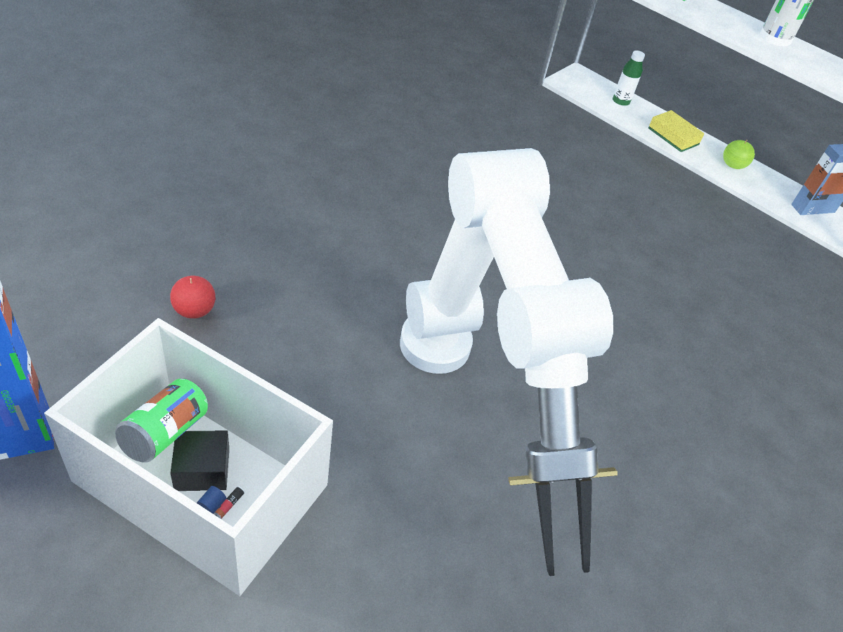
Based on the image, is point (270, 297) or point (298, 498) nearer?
point (298, 498)

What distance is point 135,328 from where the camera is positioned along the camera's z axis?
1278 millimetres

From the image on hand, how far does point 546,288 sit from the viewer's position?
872 millimetres

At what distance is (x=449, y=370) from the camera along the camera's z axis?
1297mm

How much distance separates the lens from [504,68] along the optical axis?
2.020 meters

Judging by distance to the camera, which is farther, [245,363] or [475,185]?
[245,363]

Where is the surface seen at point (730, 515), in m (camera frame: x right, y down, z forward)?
(0.484, 0.311, 1.192)

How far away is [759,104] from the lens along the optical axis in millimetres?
2079

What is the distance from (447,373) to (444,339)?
2.68 inches

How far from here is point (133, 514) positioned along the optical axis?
1025 millimetres

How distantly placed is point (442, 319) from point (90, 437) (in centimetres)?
54.0

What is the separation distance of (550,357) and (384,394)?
453mm

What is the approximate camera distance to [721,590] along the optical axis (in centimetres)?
110.4

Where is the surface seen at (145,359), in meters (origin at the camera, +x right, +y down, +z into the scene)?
(-0.393, 0.062, 1.083)

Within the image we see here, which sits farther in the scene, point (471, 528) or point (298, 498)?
point (471, 528)

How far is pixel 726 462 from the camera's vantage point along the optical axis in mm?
1258

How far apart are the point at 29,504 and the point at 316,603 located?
420 millimetres
